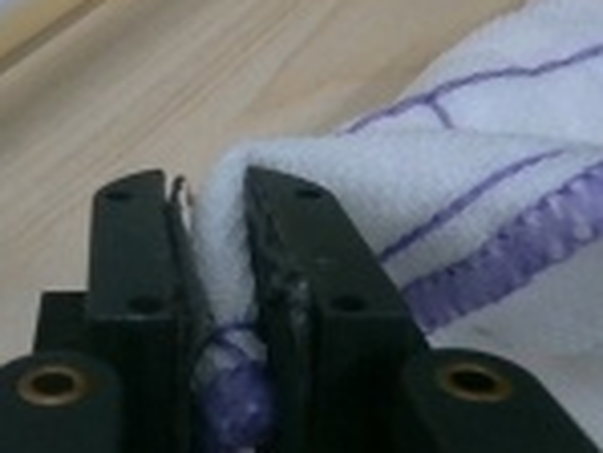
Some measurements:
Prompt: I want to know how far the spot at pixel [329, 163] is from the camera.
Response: about 10.2cm

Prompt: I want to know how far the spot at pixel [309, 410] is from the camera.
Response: about 7.6cm

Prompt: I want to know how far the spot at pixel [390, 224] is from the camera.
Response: about 10.1cm

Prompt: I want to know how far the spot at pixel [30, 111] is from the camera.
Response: about 15.6cm

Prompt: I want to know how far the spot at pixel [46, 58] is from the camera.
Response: about 16.3cm

